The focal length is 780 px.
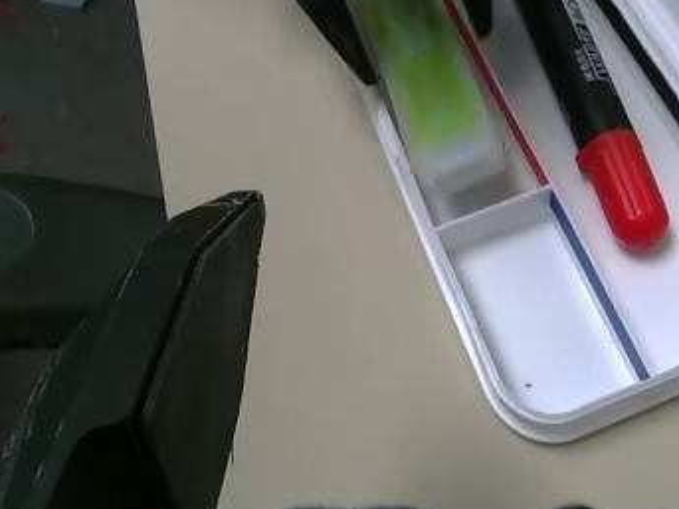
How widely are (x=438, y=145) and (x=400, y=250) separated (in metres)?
0.034

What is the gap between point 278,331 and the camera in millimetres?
225

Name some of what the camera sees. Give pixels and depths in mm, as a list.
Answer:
- green highlighter (412, 46): 228 mm
- marker (571, 46): 229 mm

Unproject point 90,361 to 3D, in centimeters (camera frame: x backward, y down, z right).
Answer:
(-8.7, 1.1, -2.6)

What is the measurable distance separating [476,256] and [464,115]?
0.040 metres

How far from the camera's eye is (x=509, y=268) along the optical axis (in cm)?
21.6

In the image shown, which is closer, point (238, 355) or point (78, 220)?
point (238, 355)

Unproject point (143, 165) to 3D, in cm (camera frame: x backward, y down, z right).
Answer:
(-120.3, -13.6, -29.1)

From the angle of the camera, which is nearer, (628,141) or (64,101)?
(628,141)

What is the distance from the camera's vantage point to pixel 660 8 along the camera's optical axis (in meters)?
0.224

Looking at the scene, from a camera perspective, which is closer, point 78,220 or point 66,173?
point 78,220

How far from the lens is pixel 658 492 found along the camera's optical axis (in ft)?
0.614

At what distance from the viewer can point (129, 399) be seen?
0.082m

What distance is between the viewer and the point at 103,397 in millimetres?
82

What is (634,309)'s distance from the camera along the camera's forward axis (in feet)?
0.665

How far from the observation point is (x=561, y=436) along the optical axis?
195 millimetres

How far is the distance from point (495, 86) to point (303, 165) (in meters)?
0.065

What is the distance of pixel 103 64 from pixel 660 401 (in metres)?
1.265
